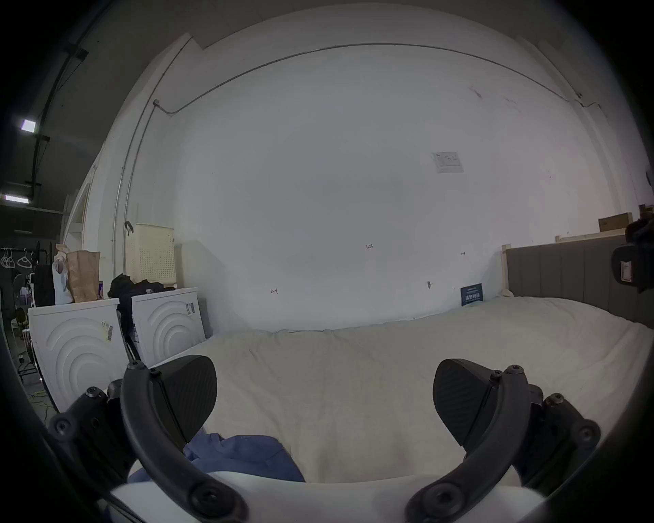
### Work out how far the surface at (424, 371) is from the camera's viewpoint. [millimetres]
480 millimetres.

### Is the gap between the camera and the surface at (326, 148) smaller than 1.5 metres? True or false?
True.

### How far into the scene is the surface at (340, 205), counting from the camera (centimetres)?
117.2 centimetres.

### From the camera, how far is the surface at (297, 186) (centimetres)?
121.9 centimetres.

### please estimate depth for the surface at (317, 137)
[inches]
47.4 inches.

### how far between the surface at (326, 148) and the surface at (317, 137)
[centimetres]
13.2 centimetres.

